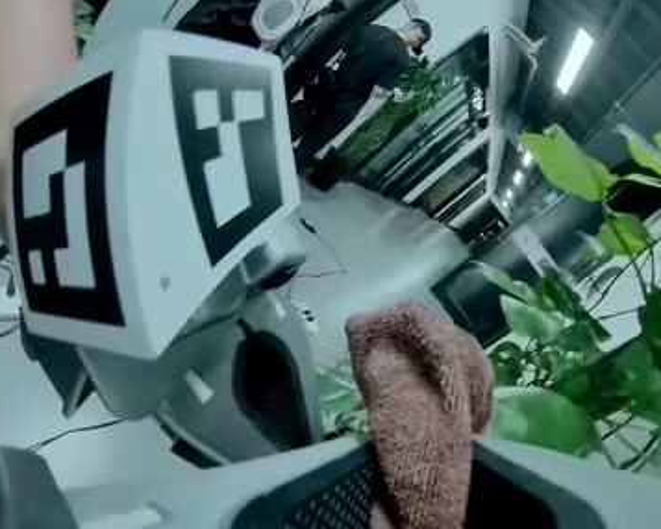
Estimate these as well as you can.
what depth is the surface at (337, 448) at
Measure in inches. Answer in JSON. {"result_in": 3.3}
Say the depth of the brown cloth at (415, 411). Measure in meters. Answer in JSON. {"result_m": 0.077}
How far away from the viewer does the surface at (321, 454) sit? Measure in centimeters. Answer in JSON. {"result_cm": 8.0}
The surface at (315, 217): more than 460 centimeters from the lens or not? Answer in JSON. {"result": false}
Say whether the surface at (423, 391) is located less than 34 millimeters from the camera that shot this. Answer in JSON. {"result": false}
